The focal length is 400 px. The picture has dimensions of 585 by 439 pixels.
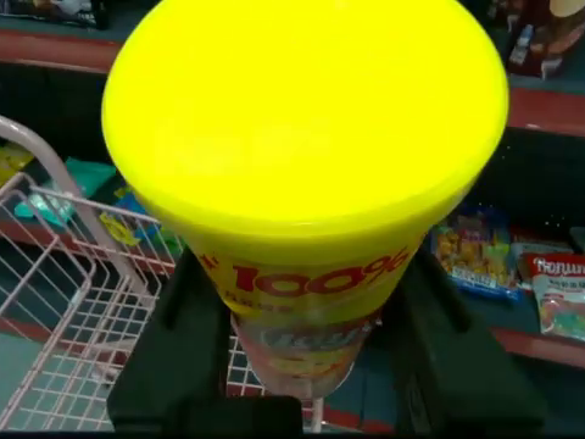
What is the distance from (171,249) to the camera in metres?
0.758

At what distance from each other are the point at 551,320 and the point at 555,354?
2.27 inches

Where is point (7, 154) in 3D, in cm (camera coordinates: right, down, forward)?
(-71.3, -16.4, 93.9)

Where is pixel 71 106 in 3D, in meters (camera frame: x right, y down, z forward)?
(-0.527, -0.268, 0.906)

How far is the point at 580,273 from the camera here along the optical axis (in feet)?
2.399

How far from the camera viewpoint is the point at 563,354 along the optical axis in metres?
0.688

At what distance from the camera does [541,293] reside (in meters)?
0.720

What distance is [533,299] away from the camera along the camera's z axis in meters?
0.733

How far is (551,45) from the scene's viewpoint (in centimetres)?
43.2

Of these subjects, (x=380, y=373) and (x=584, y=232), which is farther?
(x=380, y=373)

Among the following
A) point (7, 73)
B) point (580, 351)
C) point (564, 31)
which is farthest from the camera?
point (7, 73)

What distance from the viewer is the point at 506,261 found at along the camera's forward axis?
0.761 m

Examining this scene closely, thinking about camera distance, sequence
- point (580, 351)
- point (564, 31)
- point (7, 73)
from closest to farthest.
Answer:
1. point (564, 31)
2. point (580, 351)
3. point (7, 73)

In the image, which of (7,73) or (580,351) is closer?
(580,351)

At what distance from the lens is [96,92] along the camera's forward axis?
87.1cm

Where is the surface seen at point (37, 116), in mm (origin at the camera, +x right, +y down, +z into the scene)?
(-636, -256, 940)

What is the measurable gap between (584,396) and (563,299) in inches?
19.09

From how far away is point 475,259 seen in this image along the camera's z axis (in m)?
0.758

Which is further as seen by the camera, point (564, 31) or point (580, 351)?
point (580, 351)

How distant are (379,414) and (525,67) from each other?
2.683 ft

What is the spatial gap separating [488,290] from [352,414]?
0.467m

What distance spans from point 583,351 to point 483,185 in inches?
13.73

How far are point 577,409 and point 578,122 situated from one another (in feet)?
2.909
